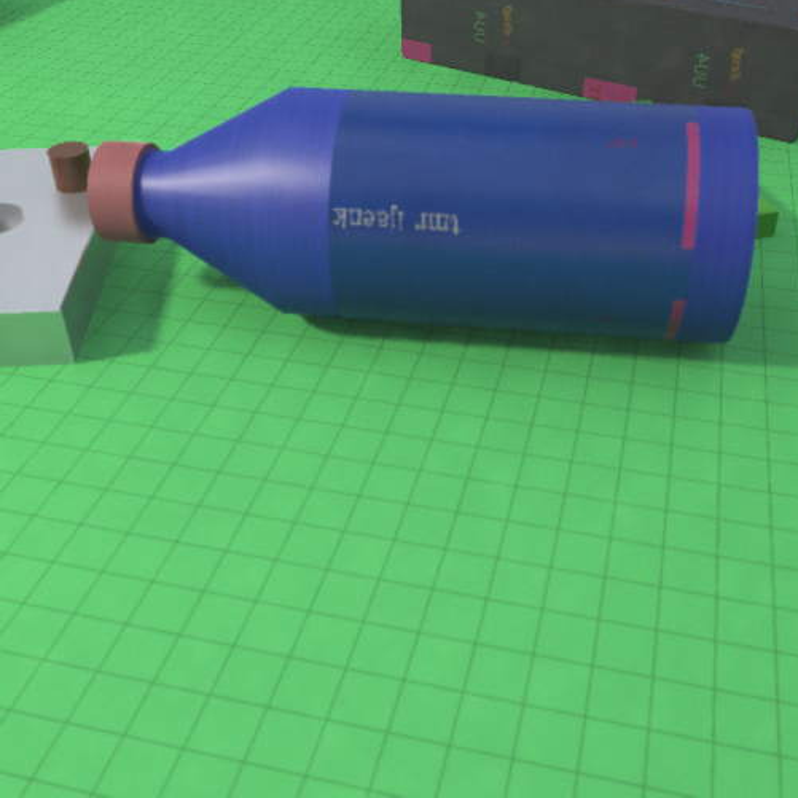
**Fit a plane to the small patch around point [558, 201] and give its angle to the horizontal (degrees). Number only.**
56

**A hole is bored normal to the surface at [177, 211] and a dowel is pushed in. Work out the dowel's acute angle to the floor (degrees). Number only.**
11

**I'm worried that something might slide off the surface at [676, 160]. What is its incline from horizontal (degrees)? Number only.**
33

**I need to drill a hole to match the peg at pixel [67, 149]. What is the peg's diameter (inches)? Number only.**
0.5

